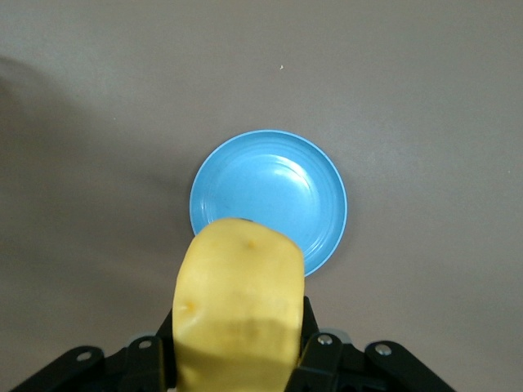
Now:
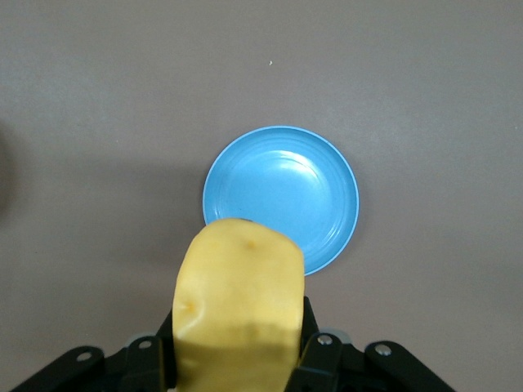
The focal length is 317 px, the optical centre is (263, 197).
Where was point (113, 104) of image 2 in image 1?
[116, 81]
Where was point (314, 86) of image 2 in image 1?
[320, 98]
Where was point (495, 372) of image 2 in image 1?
out of view
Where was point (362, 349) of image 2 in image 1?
on the gripper
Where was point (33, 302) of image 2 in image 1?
out of view
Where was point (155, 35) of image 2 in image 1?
[171, 20]
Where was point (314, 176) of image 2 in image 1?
[306, 186]
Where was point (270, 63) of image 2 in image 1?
[281, 67]
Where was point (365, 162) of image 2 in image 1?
[359, 181]
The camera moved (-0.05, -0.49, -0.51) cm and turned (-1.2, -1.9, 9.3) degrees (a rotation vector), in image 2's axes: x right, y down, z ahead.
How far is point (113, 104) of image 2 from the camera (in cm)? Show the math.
Match in image 1: (116, 81)
Lens distortion: small
With the camera's turn undone = (116, 81) rotated by (1.2, 1.9, -9.3) degrees = (110, 100)
Parallax in y = 100 - 104 = -4 px, too small to triangulate
Depth by eye ≈ 42.2 cm
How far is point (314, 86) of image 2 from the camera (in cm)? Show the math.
Match in image 1: (320, 98)
Lens distortion: small
With the camera's turn undone = (320, 98) rotated by (1.2, 1.9, -9.3) degrees = (314, 81)
Parallax in y = 81 - 86 = -5 px, too small to triangulate
Depth by eye ≈ 39.8 cm
